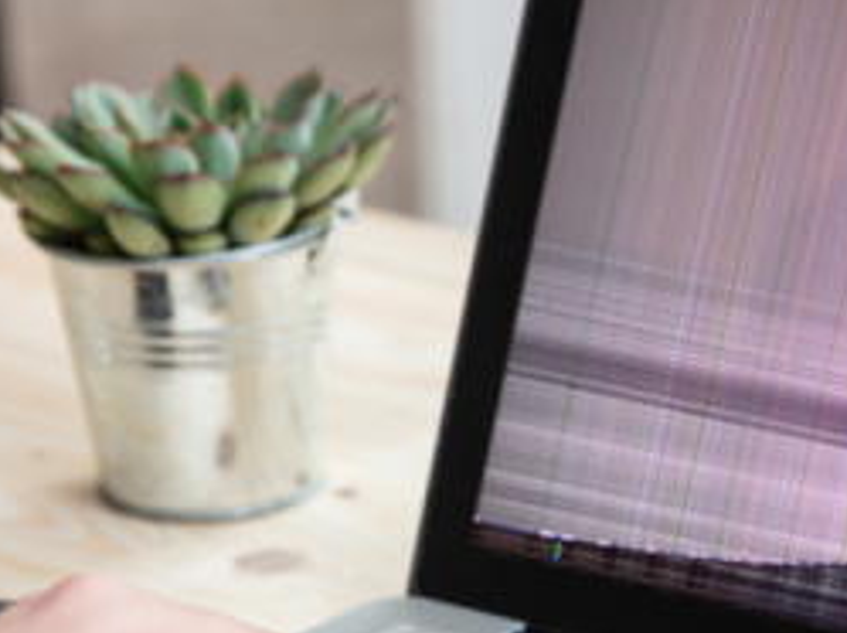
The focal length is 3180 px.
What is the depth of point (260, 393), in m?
0.962
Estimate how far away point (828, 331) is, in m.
0.822
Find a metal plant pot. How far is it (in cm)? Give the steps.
Position in the image: (202, 372)
Edges: (161, 518), (239, 250)
Apparent size = √((239 - 161)² + (518 - 250)²) = 279 px
True size ≈ 8.4 cm
Distance = focal length × true size / apparent size = 3180 × 8.4 / 279 = 95.7 cm
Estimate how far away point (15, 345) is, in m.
1.120
